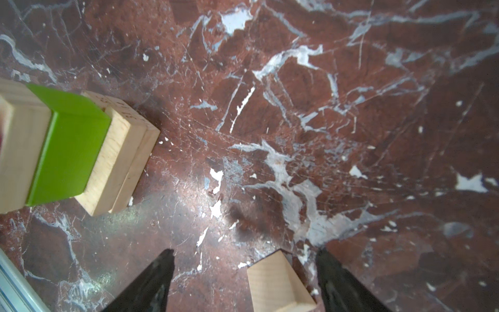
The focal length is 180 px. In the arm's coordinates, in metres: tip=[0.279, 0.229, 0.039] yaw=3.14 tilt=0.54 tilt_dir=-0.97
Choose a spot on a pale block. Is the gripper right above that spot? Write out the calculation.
Pale block: pixel (279, 293)
Going straight down, the gripper lands at: (254, 233)
Offset right in the image ≈ 0.019 m
Offset up in the image ≈ -0.025 m
Image right, in the arm's axes = (cos(yaw), sin(yaw)) = (cos(3.14), sin(3.14)) = (-1.000, 0.002)
Image up, in the arm's axes = (-sin(yaw), cos(yaw)) = (-0.002, -1.000)
Move = offset right × image right + offset up × image up = 0.019 × (-1.000, 0.002) + (-0.025) × (-0.002, -1.000) = (-0.019, 0.025) m
Target = tip + move = (0.279, 0.229) + (-0.019, 0.025) = (0.260, 0.254) m
Length of the move = √((-0.019)² + 0.025²) = 0.031 m
Lined up (within 0.02 m)? 0.031 ≥ 0.02, so no
